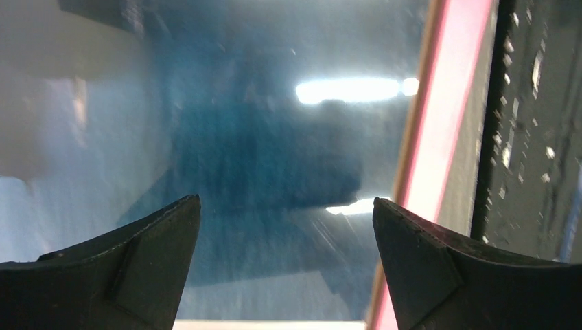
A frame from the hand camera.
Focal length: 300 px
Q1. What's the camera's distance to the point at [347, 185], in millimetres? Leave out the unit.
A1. 177

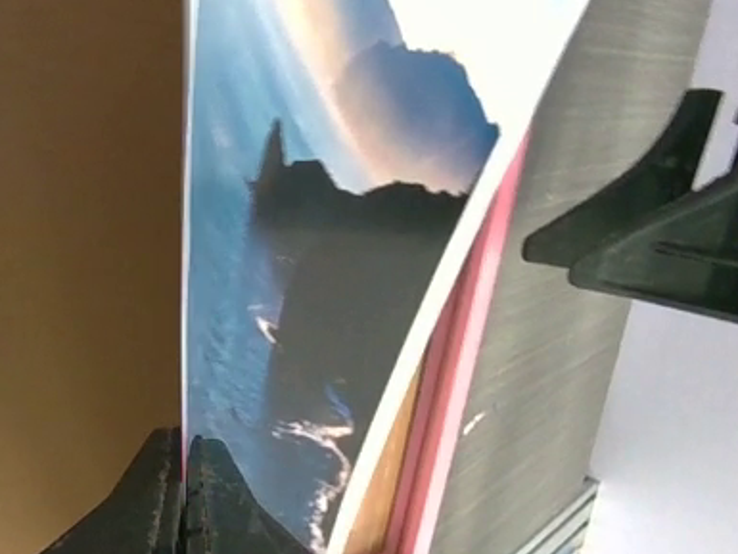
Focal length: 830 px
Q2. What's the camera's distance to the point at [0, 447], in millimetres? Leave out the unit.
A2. 199

